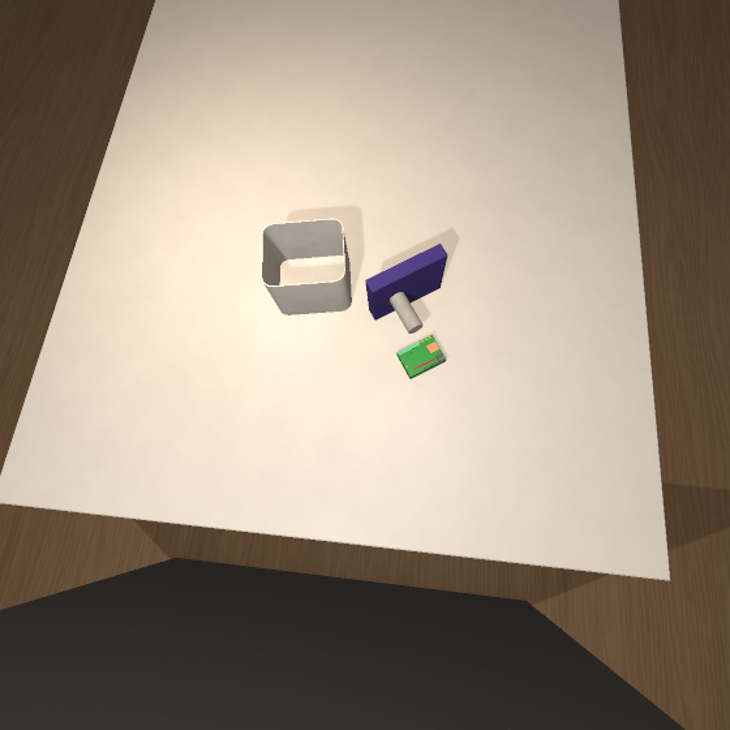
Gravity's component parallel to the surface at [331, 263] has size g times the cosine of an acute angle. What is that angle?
About 90°

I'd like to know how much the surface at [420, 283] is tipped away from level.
About 90°

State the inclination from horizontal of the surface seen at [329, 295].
About 90°

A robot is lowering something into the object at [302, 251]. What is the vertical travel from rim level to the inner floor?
About 4.5 inches

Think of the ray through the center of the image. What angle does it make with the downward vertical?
About 17°

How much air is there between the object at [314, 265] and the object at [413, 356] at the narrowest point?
About 5.0 inches

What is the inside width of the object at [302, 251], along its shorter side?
About 4.5 inches

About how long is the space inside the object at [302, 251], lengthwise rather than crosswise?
About 5.3 inches

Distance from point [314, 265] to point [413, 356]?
About 10.5 inches

